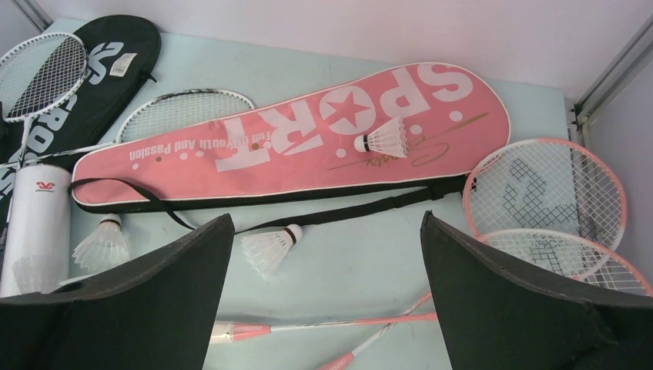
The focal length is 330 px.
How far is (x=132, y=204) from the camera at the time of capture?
0.488m

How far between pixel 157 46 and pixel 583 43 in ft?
2.535

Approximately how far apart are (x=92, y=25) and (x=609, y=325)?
94.8cm

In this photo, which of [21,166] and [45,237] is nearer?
[45,237]

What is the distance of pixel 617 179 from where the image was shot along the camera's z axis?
463 mm

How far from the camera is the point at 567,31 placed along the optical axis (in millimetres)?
502

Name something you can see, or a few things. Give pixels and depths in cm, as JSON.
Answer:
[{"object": "pink shafts", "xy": [377, 321], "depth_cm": 40.1}]

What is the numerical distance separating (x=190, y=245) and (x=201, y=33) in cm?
73.3

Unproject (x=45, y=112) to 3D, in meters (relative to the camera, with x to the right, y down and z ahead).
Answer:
(-0.520, -0.134, 0.602)

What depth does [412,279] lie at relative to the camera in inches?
17.03

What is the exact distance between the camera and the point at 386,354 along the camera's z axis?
389 millimetres

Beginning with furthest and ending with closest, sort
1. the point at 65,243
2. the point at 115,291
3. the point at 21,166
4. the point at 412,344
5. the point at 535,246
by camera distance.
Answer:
1. the point at 21,166
2. the point at 65,243
3. the point at 535,246
4. the point at 412,344
5. the point at 115,291

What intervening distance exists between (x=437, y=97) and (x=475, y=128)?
0.084 meters

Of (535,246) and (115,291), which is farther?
(535,246)

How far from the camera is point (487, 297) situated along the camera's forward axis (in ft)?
0.286

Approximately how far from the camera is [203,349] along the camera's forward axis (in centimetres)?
11.4

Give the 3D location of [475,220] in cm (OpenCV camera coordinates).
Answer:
(19.8, 4.7, 44.8)

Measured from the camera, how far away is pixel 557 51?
1.745 feet
